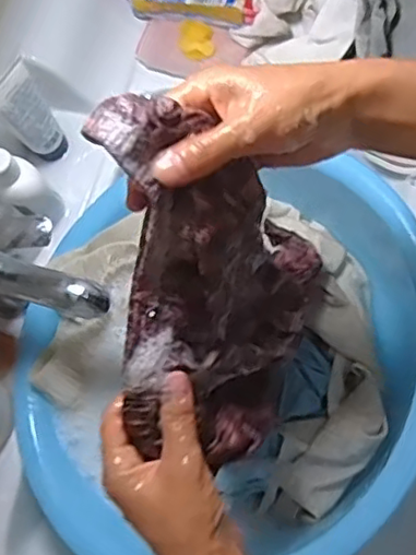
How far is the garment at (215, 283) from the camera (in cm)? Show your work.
Opposite edges: (163, 95), (216, 473)
Real size ≈ 25.5 cm
Apparent size = sqrt((216 - 163)^2 + (473 - 95)^2) = 382 px
Focal length ≈ 670 px
Distance = focal length * real size / apparent size = 670 * 25.5 / 382 = 44.7 cm
